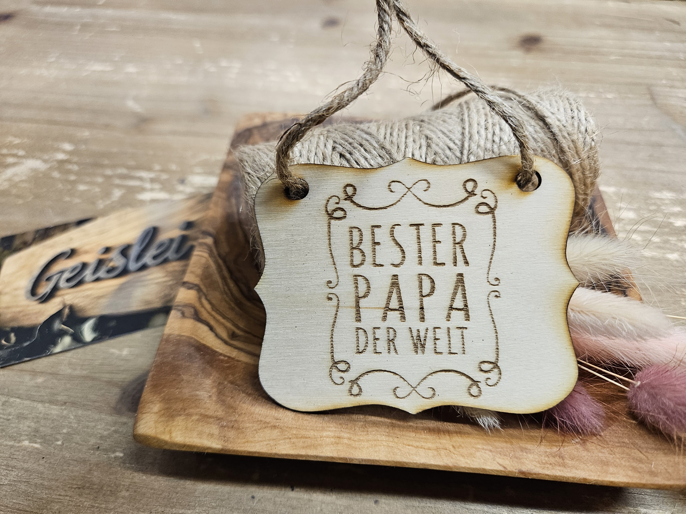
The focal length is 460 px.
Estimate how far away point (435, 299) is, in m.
0.14
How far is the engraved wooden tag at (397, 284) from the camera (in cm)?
14.1
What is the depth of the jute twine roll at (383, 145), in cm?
16.5
